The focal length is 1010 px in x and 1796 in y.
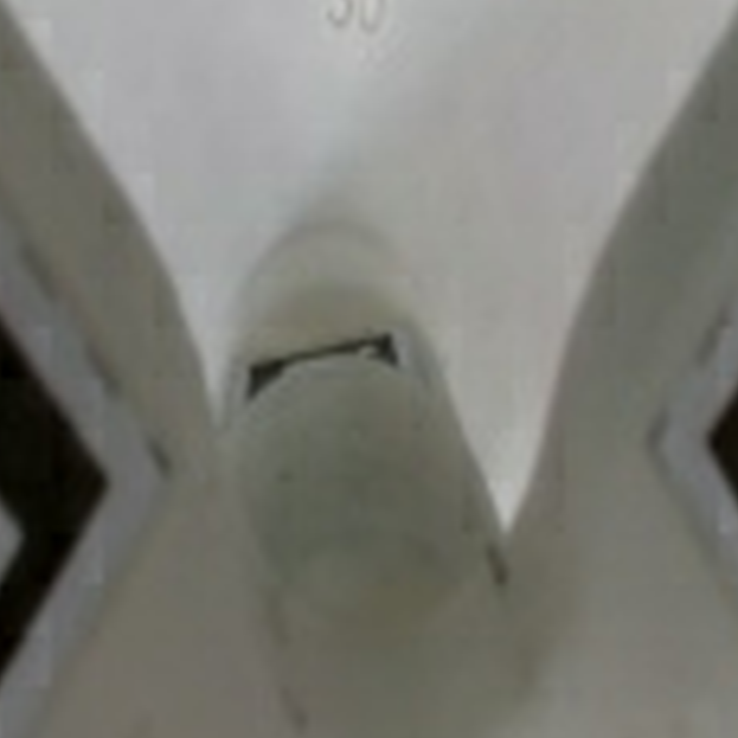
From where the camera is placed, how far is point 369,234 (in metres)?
0.176

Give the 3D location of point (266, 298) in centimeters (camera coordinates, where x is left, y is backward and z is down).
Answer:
(1.7, -16.7, -0.7)

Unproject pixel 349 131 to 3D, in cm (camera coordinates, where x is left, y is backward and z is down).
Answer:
(0.3, -17.3, -2.3)

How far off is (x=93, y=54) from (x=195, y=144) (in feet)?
0.061

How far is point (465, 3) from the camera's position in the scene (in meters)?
0.172

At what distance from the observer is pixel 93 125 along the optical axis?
17.1 cm

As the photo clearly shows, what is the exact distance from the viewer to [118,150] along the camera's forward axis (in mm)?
171

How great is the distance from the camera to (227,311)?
176 mm

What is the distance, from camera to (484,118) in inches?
6.87

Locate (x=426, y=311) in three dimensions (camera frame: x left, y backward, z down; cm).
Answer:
(-1.0, -17.8, -0.6)

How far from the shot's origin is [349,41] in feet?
0.561

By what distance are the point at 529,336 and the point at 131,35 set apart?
74 mm

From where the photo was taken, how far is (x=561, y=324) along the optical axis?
7.11 inches

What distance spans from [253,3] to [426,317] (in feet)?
0.139

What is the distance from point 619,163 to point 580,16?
1.6 centimetres

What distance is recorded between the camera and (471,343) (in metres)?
0.180
